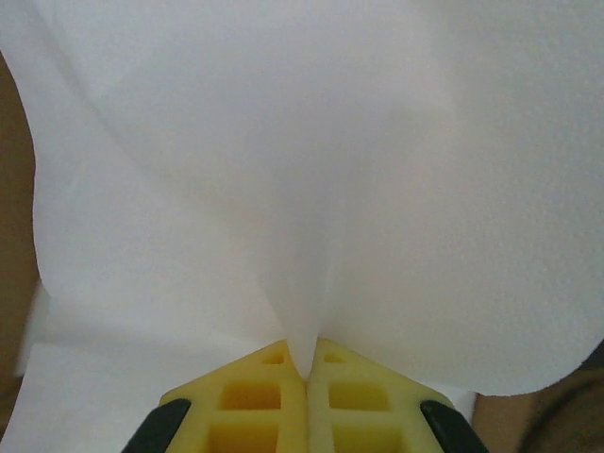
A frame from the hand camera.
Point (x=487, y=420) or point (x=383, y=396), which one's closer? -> point (x=383, y=396)
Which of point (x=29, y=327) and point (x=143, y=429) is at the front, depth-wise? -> point (x=143, y=429)
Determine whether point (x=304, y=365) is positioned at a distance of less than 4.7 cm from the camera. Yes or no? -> no
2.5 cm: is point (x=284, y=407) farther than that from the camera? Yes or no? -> yes
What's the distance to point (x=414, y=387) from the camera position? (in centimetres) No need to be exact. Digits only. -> 7
